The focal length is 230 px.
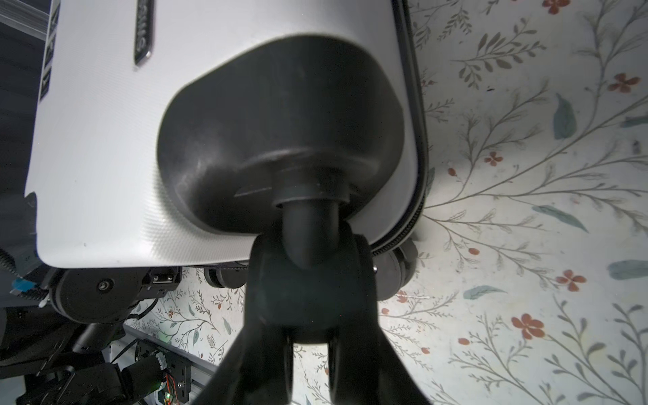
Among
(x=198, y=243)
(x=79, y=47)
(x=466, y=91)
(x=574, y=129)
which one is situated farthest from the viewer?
(x=466, y=91)

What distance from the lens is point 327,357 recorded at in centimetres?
6.9

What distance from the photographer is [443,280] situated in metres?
0.22

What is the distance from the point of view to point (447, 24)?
0.744ft

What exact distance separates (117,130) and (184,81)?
47 mm

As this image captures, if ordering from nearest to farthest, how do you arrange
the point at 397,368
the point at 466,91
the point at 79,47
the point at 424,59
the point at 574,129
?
the point at 397,368 → the point at 79,47 → the point at 574,129 → the point at 466,91 → the point at 424,59

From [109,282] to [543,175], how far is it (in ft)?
1.48

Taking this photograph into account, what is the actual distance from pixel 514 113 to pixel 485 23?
0.09m

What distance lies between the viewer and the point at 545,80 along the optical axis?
0.19 meters

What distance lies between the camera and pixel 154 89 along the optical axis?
0.09 m

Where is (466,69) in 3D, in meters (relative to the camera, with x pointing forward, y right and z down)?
(0.217, 0.148, -0.114)

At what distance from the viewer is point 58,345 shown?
284 millimetres

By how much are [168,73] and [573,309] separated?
29.6 cm

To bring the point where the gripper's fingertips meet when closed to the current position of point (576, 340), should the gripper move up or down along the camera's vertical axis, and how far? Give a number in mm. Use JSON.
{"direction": "down", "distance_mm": 51}

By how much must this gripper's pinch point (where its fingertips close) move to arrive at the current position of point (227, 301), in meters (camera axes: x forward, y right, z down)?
(0.291, -0.142, 0.116)

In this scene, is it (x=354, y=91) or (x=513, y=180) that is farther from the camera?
(x=513, y=180)

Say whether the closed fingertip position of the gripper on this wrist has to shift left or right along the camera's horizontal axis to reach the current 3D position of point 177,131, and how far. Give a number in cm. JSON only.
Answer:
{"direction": "left", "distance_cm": 4.2}

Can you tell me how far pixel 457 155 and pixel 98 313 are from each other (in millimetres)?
427

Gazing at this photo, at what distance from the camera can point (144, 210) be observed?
8.6 centimetres

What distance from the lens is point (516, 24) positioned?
0.651 feet

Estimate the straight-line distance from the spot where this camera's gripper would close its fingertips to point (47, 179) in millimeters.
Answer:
176

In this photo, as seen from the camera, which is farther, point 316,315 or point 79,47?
point 79,47

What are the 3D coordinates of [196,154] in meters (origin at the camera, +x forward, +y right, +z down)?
(0.068, -0.035, -0.012)

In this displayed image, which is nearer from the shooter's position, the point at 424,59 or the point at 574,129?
the point at 574,129

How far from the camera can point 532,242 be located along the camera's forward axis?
0.19 m

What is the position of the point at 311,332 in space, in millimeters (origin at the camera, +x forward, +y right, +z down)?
(64, 0, 36)

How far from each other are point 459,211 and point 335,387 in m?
0.21
